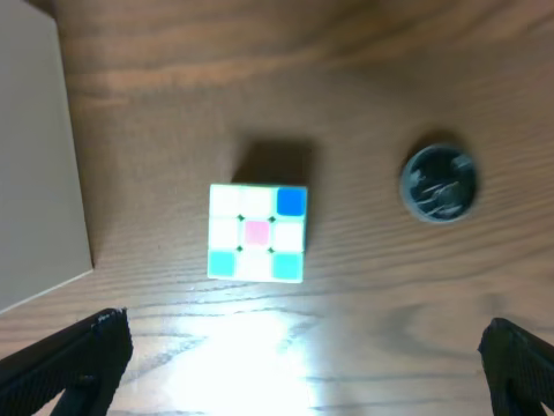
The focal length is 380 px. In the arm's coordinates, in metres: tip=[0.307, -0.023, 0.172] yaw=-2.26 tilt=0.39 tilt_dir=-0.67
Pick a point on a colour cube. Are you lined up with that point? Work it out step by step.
Colour cube: at (255, 212)
Going straight down, the gripper lands at: (305, 258)
Gap right in the image ≈ -0.029 m
Gap up in the image ≈ 0.028 m
Image right, in the arm's axes = (cos(yaw), sin(yaw)) = (cos(-2.26), sin(-2.26)) = (-0.636, -0.772)
Image up, in the arm's axes = (-sin(yaw), cos(yaw)) = (0.772, -0.636)
Move = gap right × image right + gap up × image up = -0.029 × (-0.636, -0.772) + 0.028 × (0.772, -0.636) = (0.040, 0.005) m
Goal = tip + move = (0.307, -0.023) + (0.040, 0.005) = (0.347, -0.018) m
Distance to move = √(0.040² + 0.005²) = 0.040 m
Lined up (within 0.02 m)? 0.040 ≥ 0.02, so no
